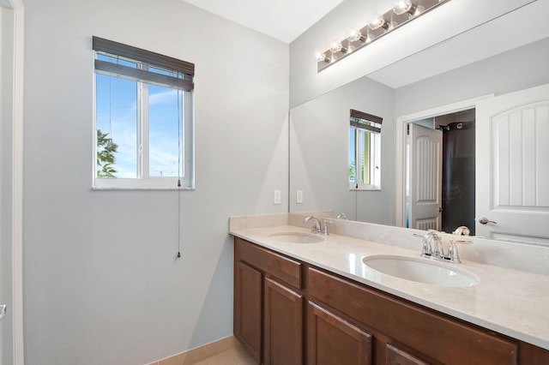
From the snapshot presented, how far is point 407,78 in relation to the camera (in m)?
1.42

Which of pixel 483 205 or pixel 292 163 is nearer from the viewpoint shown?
pixel 483 205

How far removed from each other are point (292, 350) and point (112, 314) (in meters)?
1.08

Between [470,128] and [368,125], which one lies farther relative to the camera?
[368,125]

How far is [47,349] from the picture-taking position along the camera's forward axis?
51.9 inches

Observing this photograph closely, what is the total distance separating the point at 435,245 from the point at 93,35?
7.11 feet

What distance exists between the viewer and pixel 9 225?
44.8 inches

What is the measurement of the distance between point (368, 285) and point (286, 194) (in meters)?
1.33

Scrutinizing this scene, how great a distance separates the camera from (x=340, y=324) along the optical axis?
3.41 feet

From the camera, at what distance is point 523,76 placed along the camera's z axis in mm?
1015

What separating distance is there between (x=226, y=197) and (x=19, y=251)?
1133mm

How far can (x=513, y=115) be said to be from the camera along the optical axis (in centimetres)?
104

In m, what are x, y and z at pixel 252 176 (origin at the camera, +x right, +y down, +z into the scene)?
(-0.18, -0.05, 2.02)

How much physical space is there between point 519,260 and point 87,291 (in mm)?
2128

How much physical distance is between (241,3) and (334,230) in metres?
1.75

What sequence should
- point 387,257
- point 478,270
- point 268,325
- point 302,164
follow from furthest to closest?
point 302,164 → point 268,325 → point 387,257 → point 478,270

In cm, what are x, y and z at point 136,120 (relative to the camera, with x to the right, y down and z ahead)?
(-91, -41, 165)

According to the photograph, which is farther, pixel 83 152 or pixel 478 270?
pixel 83 152

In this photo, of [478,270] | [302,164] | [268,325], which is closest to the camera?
[478,270]

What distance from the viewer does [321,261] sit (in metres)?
1.15

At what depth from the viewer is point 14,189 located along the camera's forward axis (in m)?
1.17

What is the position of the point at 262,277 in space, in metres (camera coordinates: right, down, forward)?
(-0.07, 0.59, 1.55)

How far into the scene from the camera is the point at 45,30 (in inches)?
52.0
